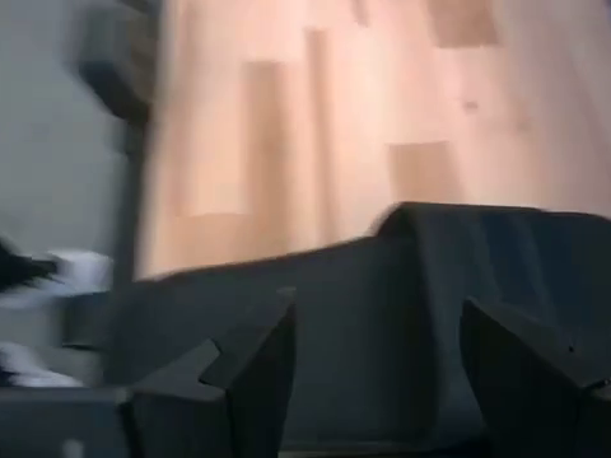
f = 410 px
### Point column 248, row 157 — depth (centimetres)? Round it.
about 25 cm

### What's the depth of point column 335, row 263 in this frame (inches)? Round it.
about 8 in

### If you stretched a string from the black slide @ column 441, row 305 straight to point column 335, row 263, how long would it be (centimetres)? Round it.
about 6 cm

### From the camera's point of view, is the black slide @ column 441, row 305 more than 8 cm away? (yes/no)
yes

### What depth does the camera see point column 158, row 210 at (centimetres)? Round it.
about 24 cm

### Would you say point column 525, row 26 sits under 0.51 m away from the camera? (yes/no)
yes

